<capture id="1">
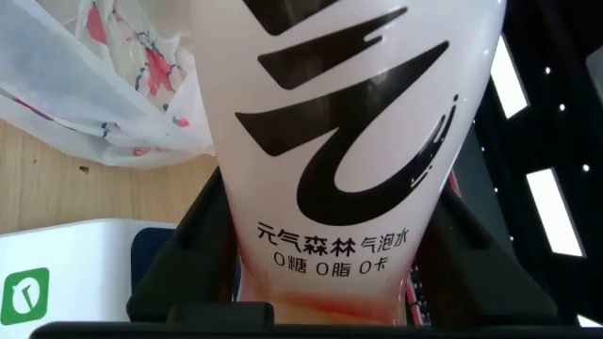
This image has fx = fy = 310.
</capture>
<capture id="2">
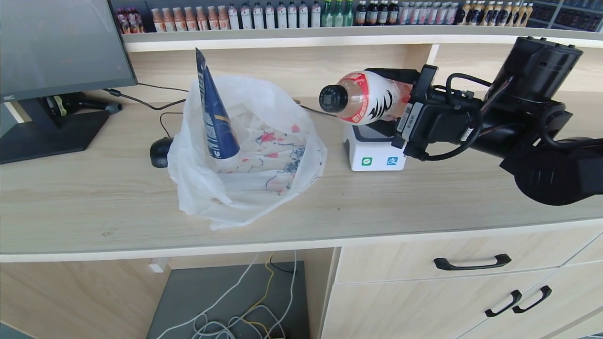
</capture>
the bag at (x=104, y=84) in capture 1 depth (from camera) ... 16.8 centimetres
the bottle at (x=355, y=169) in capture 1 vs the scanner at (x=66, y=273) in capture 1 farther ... the scanner
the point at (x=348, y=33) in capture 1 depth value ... 5.2 centimetres
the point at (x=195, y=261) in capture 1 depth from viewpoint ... 7.5 centimetres
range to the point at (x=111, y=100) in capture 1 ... 17.3 centimetres
